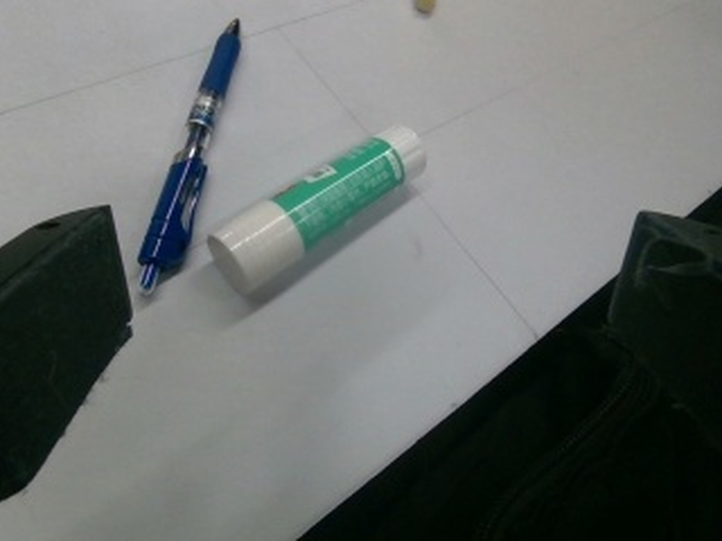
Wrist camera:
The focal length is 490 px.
Query: Range to the spot at 163,32? I need it in inches. Just the number.
Result: 9.1
Query: Can you see whether the spot at 608,237 or the spot at 116,131 is farther from the camera?
Result: spot at 608,237
Query: what is distance of the spot at 7,39 to the camera
I need it in inches. Just the number.
Result: 8.2
Query: Tell me the distance from the viewpoint to the spot at 454,231. I need it in inches. Just the number.
Result: 8.7
Query: please estimate depth for the spot at 454,377
I need it in inches. Just the number.
Result: 7.5
Query: How far is the spot at 37,199 located from the spot at 454,231? I need it in inches. Just the number.
Result: 6.7
Query: how far the spot at 454,377 from the spot at 163,32
I need it in inches. Just the number.
Result: 8.2
Query: Any idea how far the spot at 116,131 is from the spot at 608,237? I need it in inches. Just the number.
Result: 9.1
